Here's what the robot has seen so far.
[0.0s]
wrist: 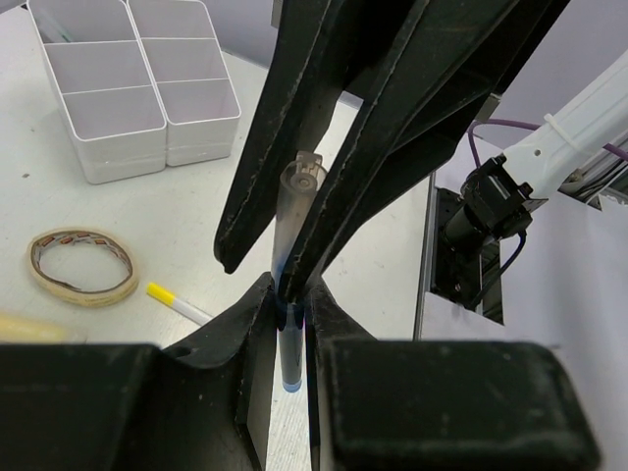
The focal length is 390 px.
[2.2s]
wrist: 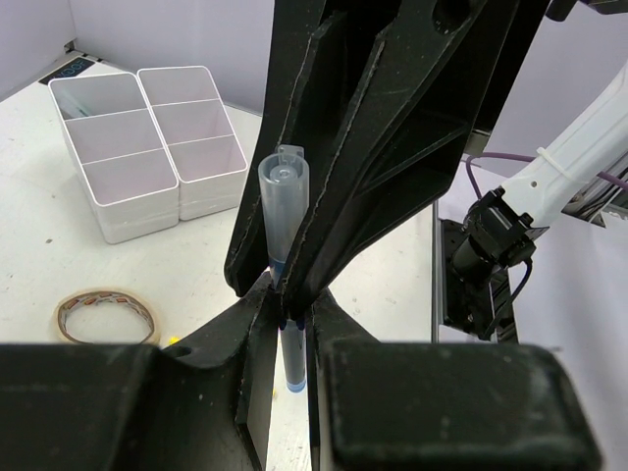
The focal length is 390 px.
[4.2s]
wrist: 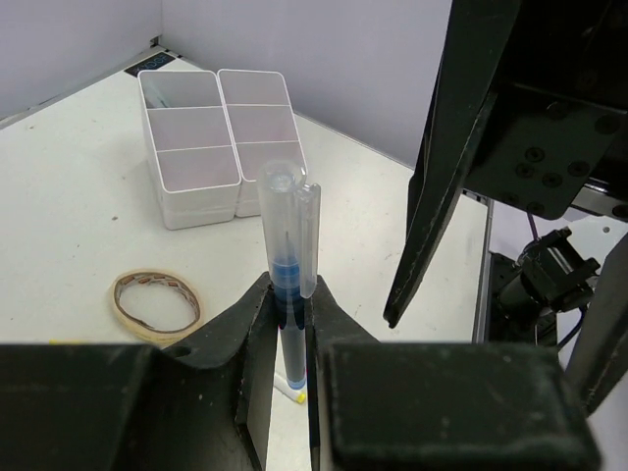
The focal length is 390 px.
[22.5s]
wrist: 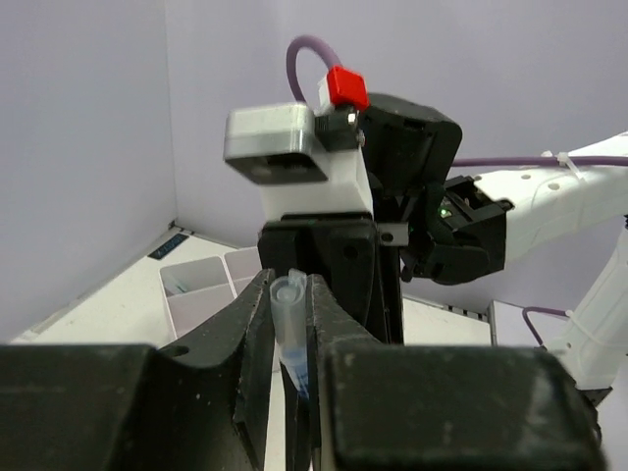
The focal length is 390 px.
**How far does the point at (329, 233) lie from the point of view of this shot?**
18.3 cm

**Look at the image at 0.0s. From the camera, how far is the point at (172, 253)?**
42.7 cm

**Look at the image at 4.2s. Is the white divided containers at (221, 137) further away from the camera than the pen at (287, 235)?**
yep

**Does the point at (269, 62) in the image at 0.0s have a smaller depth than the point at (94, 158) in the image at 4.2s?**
nope

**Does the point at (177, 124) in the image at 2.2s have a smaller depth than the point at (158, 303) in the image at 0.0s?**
nope

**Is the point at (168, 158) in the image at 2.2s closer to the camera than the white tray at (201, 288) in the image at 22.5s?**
yep

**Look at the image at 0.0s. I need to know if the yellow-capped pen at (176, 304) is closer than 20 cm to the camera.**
nope

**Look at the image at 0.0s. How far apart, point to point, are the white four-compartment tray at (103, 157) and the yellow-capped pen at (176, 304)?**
18.2 cm

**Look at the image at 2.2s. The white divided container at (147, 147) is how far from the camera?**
47.5 cm

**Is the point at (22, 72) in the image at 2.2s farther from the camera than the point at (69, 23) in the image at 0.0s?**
yep

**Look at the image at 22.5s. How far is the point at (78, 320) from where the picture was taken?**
59.8 cm

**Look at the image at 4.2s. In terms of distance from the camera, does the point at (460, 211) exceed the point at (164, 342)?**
yep

